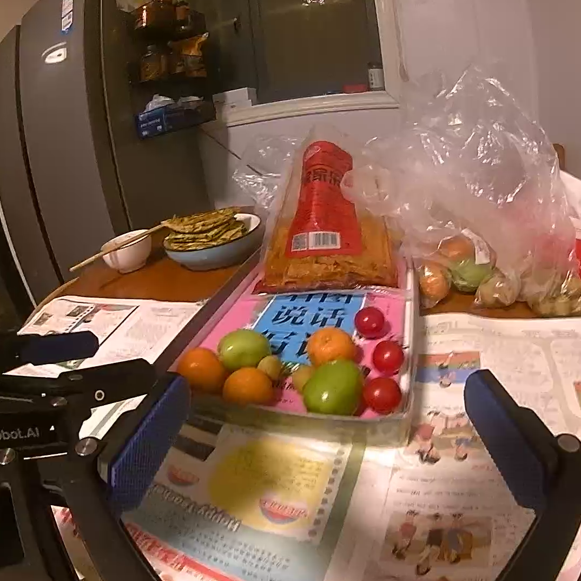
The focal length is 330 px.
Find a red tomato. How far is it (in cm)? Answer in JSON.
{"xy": [388, 357], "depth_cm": 26.4}
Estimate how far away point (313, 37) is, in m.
1.183
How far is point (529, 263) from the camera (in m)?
0.313
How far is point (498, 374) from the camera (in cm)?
26.2
